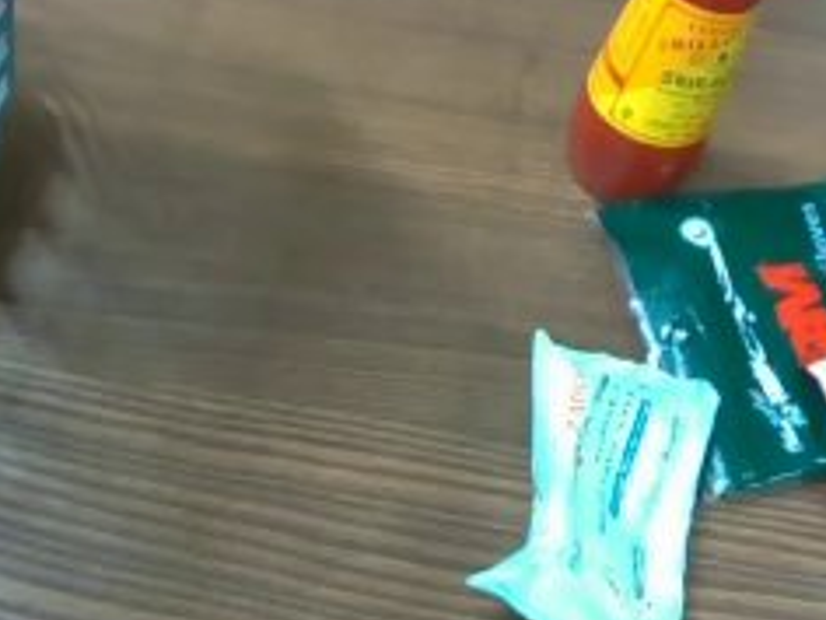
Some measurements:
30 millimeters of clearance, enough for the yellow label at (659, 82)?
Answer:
No
